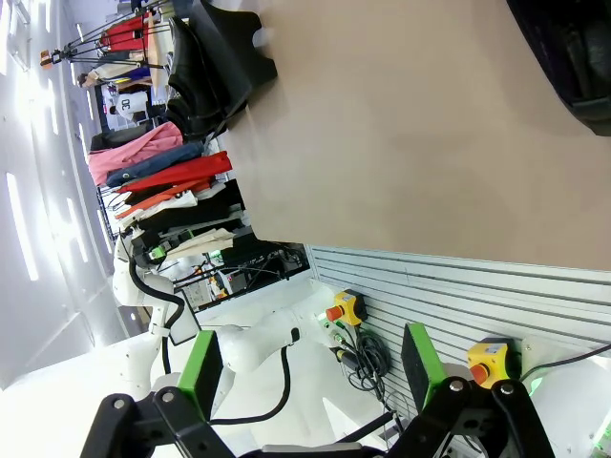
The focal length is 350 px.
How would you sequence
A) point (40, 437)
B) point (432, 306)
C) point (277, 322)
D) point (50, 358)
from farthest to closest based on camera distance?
point (50, 358)
point (40, 437)
point (277, 322)
point (432, 306)

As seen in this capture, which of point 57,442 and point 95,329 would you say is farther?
point 95,329

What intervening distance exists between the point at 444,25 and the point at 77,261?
16.246 feet

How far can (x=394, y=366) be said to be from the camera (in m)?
0.900

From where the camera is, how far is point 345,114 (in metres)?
0.505

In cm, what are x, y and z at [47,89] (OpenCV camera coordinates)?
(-401.5, -225.4, 391.8)

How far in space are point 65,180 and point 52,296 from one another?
2211 mm

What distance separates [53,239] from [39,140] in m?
1.404

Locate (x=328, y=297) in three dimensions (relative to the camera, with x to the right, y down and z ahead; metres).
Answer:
(0.066, 0.192, 1.063)

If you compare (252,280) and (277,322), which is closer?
(277,322)

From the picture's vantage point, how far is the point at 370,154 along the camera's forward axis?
48.5 cm

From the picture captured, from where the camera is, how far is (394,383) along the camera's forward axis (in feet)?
3.046

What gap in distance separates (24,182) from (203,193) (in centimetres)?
257.5

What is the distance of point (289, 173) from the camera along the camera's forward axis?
2.493 ft

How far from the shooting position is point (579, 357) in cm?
36.0

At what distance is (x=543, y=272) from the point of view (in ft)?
1.376

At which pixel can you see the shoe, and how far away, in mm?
(573,56), 168 mm

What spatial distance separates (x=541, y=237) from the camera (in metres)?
0.284
